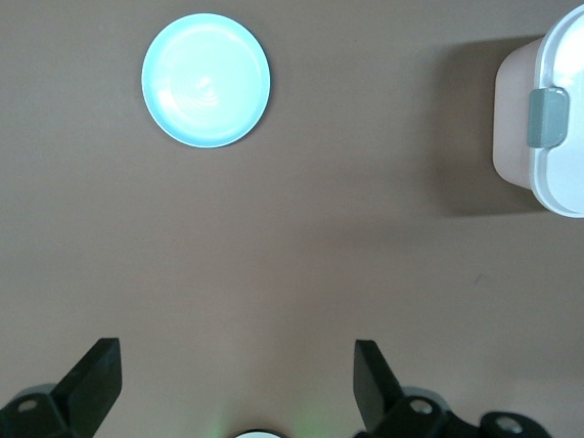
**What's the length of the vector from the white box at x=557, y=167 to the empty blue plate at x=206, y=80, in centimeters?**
46.0cm

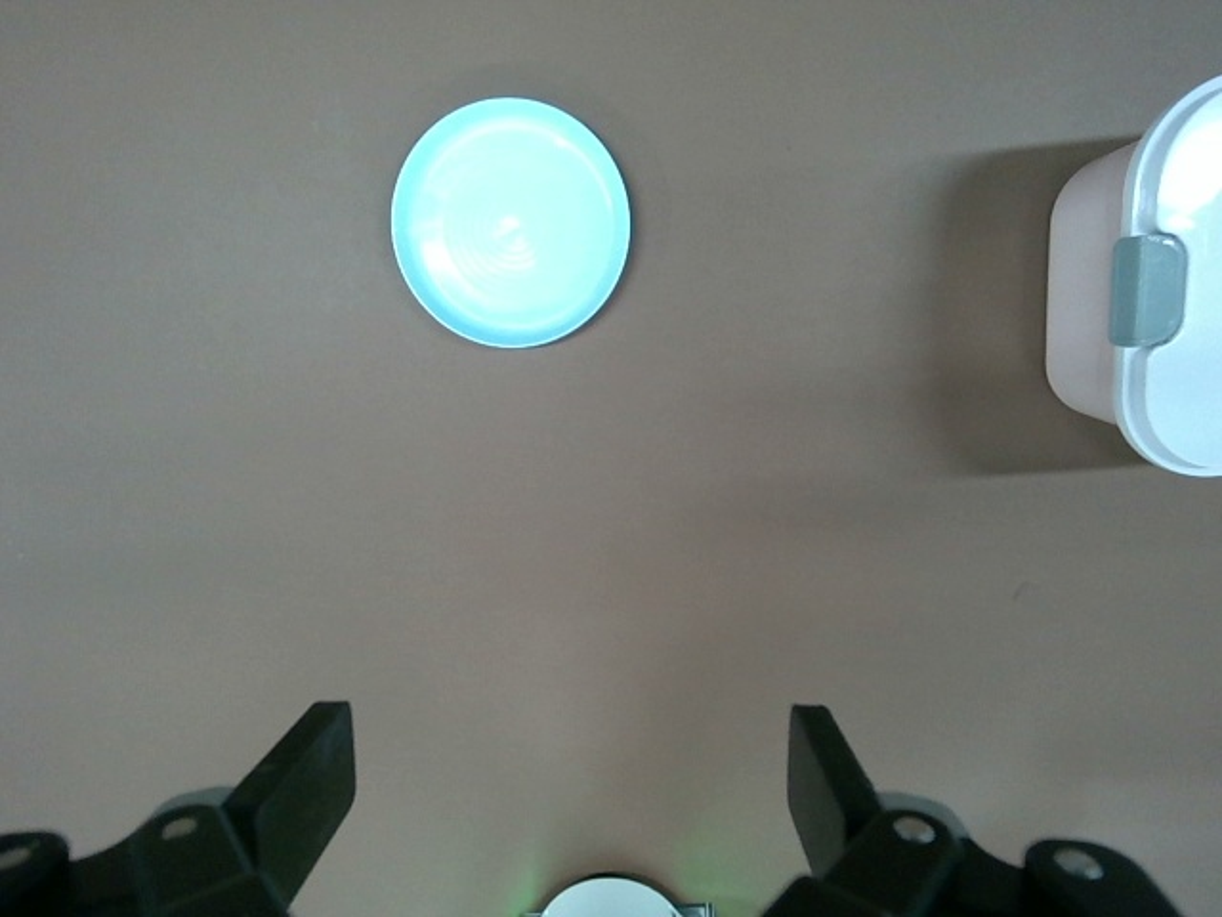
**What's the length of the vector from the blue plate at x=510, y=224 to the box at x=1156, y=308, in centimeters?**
44.0cm

